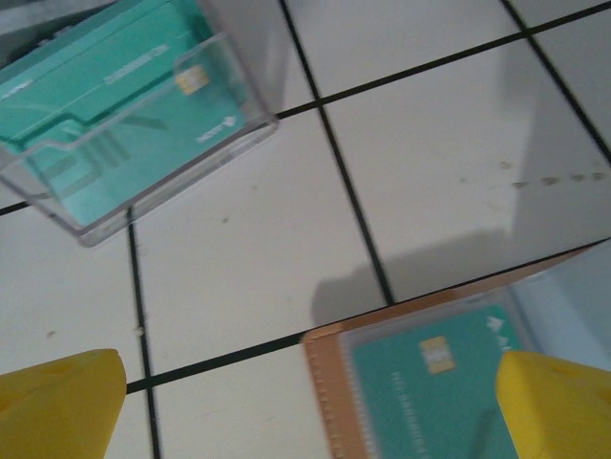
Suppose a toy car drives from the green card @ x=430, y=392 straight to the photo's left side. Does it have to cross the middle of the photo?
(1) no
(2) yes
(2) yes

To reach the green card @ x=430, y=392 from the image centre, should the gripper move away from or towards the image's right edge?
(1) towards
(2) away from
(1) towards

